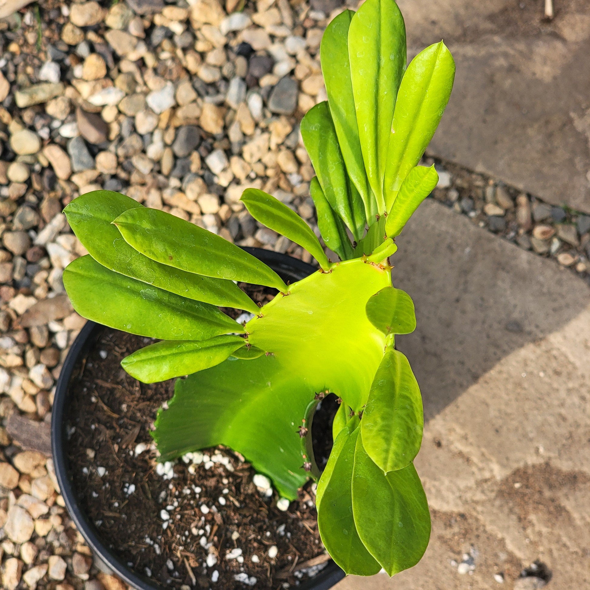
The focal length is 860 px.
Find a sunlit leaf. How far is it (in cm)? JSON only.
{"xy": [344, 105], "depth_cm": 41.4}
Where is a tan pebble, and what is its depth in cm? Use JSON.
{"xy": [19, 524], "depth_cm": 55.8}
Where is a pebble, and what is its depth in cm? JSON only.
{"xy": [38, 94], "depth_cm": 60.3}
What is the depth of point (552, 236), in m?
0.615
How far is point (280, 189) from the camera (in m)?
0.609
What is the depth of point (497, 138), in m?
0.626
